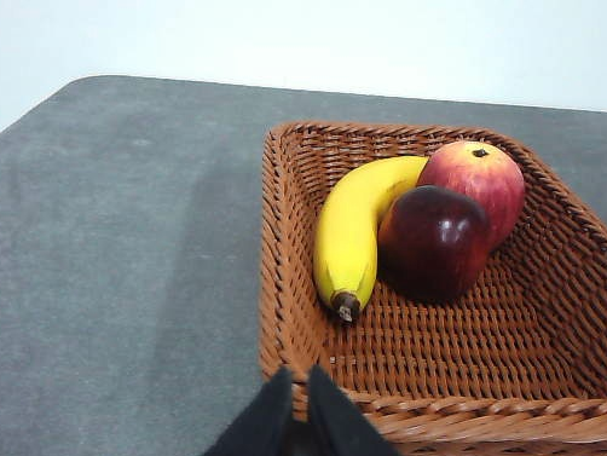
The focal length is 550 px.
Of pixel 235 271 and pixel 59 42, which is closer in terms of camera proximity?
pixel 235 271

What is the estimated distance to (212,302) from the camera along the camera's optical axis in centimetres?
33.1

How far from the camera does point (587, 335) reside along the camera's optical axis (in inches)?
11.32

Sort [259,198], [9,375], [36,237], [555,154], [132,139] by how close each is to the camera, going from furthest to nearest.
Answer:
[555,154], [132,139], [259,198], [36,237], [9,375]

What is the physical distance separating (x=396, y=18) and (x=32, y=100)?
477 mm

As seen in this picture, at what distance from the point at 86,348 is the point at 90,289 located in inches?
2.09

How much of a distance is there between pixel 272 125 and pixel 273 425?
1.753ft

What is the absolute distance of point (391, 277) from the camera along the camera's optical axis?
12.81 inches

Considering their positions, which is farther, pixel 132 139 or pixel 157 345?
pixel 132 139

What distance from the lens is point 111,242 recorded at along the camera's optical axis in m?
0.381

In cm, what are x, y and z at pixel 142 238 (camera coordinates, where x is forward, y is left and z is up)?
(38.7, 11.4, -0.8)

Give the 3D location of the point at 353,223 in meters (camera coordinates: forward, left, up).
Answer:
(0.324, -0.030, 0.003)

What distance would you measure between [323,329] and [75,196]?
24.8 centimetres

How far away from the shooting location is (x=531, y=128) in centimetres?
65.7

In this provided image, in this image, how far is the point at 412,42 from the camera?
696 millimetres

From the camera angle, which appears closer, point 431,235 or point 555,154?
point 431,235

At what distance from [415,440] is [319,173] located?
27.0 cm

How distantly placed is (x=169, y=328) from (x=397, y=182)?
0.182 meters

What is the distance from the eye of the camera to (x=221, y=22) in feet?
2.235

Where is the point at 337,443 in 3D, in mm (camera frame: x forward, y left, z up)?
(86, -5, -34)

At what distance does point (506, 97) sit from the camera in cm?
73.2

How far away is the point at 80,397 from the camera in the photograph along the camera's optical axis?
0.859 feet

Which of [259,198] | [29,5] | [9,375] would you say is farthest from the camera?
[29,5]
